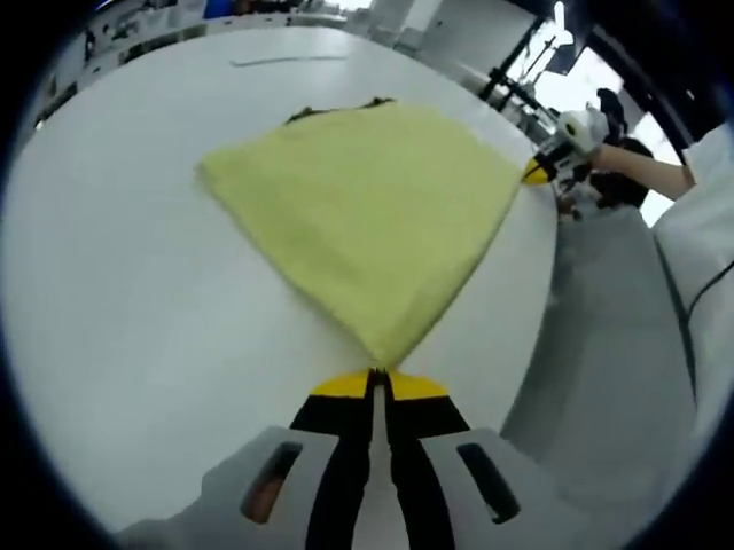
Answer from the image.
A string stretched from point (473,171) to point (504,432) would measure 28.5 cm.
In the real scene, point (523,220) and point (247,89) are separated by 40.5 cm, point to point.
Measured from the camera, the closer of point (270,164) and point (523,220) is point (270,164).
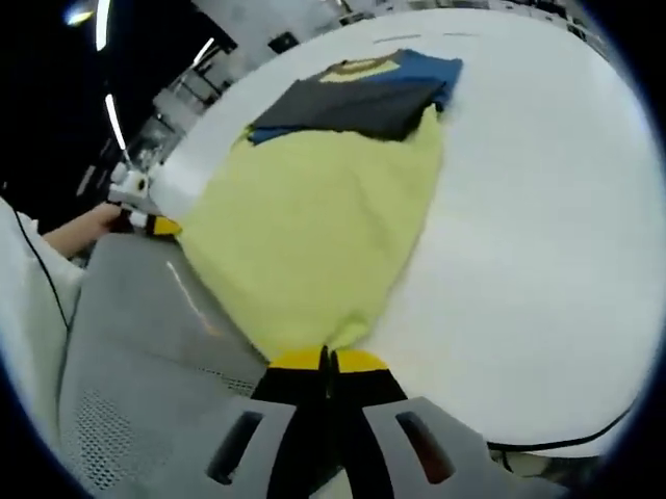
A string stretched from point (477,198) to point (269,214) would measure 17.2 cm.
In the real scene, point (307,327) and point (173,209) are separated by 49.8 cm, point to point.
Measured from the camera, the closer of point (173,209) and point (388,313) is point (388,313).
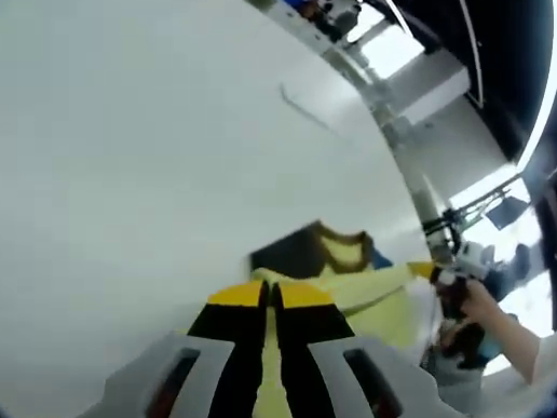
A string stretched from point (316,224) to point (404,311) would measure 28.2 cm.
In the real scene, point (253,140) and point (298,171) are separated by 7.6 cm, point to point.
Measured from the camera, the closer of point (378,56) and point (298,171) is point (298,171).
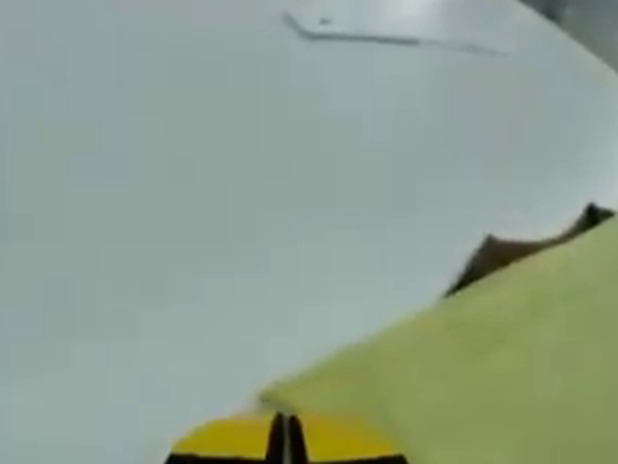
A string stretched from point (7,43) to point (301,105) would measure 25.0 cm.
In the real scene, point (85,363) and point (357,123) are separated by 20.6 cm, point to point.
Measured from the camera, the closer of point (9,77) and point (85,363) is point (85,363).
